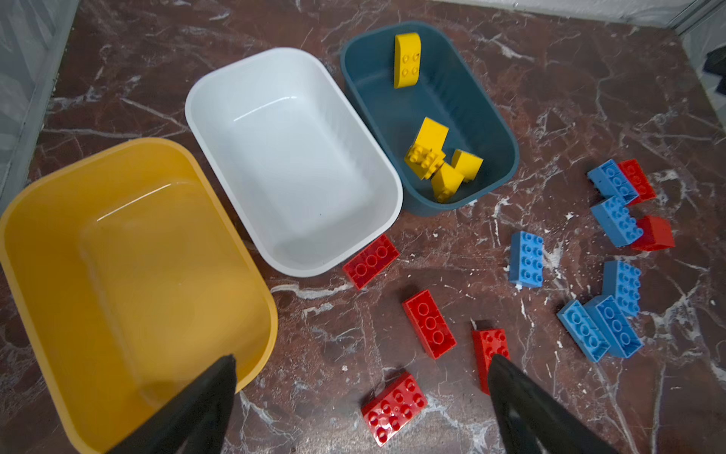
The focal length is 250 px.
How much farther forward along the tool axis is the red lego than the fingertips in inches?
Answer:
About 3.8 inches.
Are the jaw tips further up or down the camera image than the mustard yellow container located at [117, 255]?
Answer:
Down.
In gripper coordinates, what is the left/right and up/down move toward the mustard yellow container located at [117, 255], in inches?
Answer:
10.3 inches to the left / 2.5 inches down.
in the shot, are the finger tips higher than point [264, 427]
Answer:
Yes.
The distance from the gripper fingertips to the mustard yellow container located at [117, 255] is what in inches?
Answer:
About 12.7 inches.
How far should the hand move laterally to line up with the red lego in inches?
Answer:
1.4 inches to the right.
